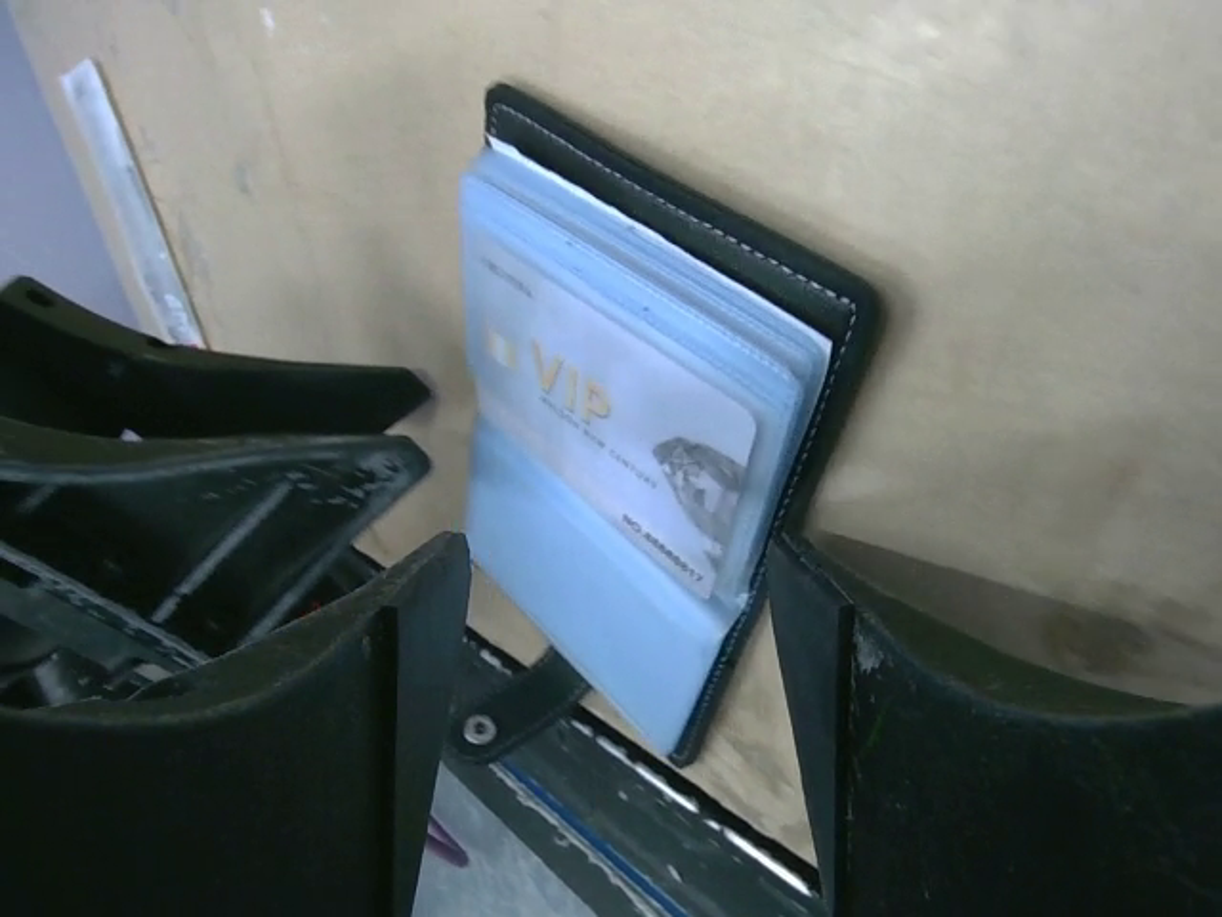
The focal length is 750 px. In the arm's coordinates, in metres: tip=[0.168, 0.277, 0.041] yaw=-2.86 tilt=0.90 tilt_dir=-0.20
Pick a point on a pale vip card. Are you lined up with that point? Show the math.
Pale vip card: pixel (638, 434)
Where the gripper would land if it went straight down: (678, 515)
Gap right in the image: about -0.010 m
Gap up in the image: about 0.015 m
Image right, in the arm's axes = (cos(yaw), sin(yaw)) = (cos(-2.86), sin(-2.86)) = (-0.961, -0.278)
Image up, in the arm's axes = (-sin(yaw), cos(yaw)) = (0.278, -0.961)
Move = gap right * image right + gap up * image up = -0.010 * (-0.961, -0.278) + 0.015 * (0.278, -0.961) = (0.014, -0.012) m
Goal = tip + move = (0.168, 0.277) + (0.014, -0.012) = (0.182, 0.265) m
Distance to move = sqrt(0.014^2 + (-0.012)^2) = 0.018 m
Lined up (within 0.02 m)? 0.018 < 0.02, so yes
